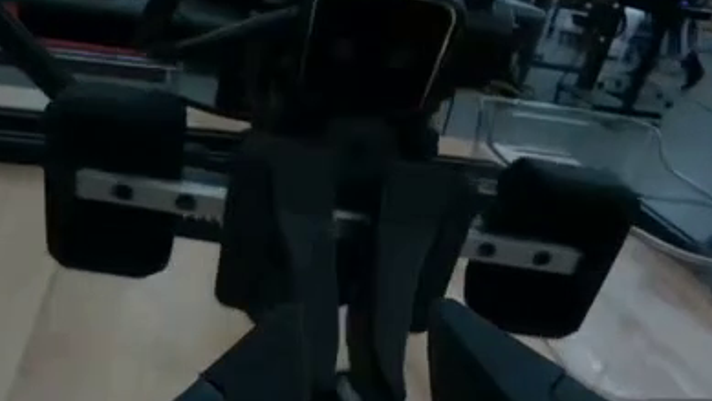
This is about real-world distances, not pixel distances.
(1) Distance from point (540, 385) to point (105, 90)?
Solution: approximately 15.6 cm
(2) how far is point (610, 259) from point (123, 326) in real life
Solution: approximately 24.7 cm
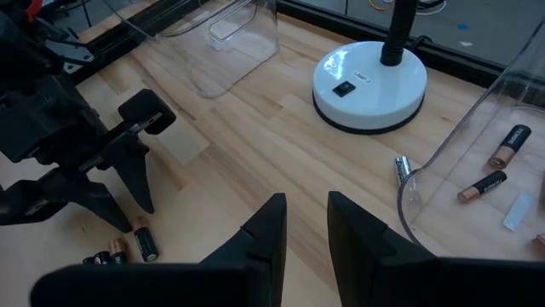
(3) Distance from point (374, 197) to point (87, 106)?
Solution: approximately 31.2 cm
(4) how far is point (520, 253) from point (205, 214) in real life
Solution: approximately 26.9 cm
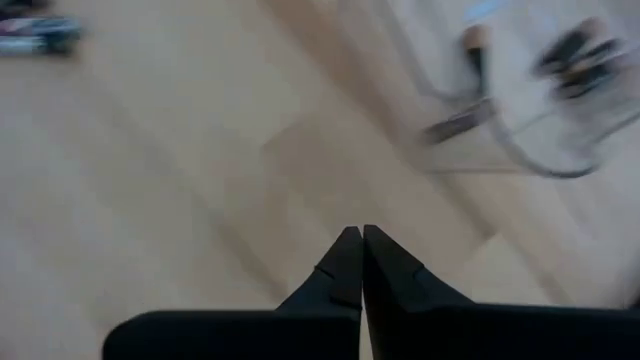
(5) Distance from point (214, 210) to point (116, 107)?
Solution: approximately 8.7 cm
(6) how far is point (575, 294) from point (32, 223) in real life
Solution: approximately 36.1 cm
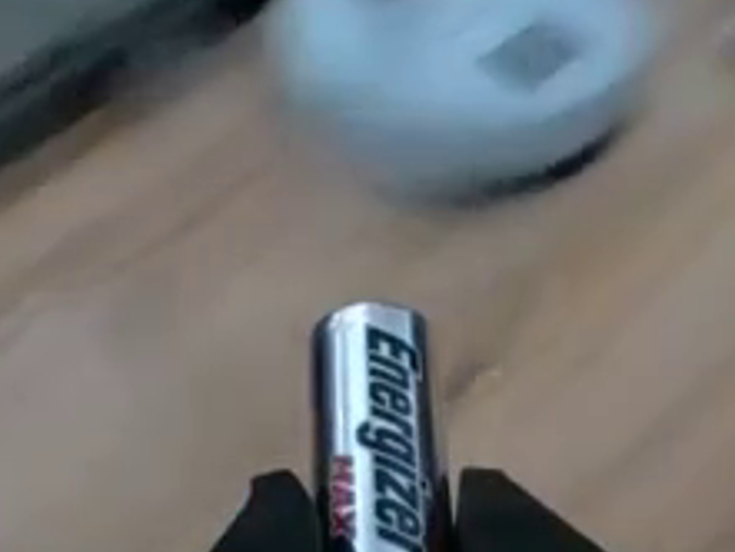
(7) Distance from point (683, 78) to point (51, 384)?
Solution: approximately 24.8 cm
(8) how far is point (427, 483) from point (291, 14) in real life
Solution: approximately 29.8 cm
